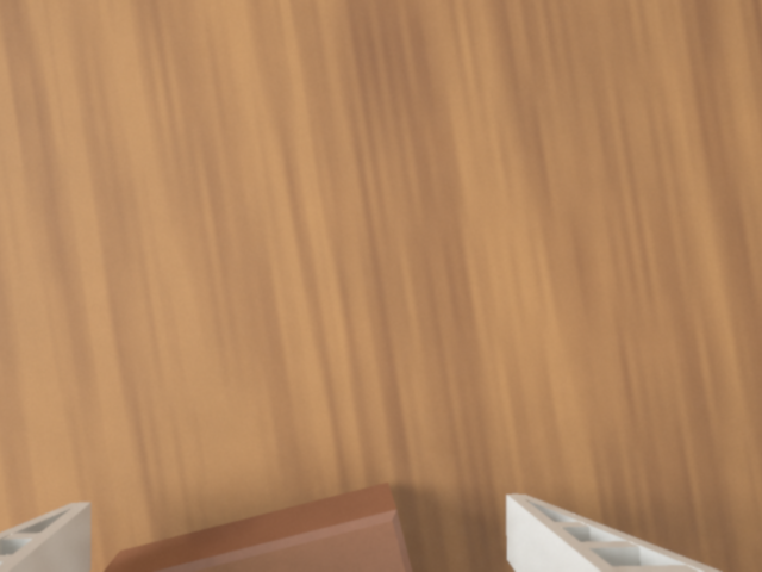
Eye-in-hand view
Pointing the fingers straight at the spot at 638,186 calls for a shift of 3.2 in to the right and 3.1 in up.
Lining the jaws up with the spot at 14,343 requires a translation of 2.7 in to the left and 1.6 in up.
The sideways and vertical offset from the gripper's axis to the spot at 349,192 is 0.4 in to the right and 3.0 in up.
